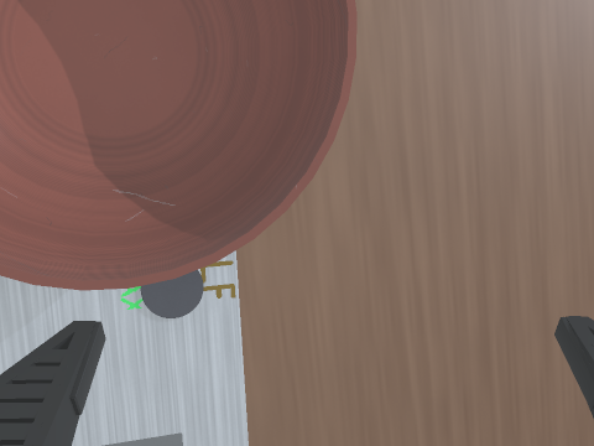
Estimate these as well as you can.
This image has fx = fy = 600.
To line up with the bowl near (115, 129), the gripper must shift left.
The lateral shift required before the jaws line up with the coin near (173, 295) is 5.7 cm to the left.
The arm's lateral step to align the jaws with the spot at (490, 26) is 8.1 cm to the right.
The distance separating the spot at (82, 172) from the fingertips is 13.0 cm.
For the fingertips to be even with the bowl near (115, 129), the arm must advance 10.9 cm.
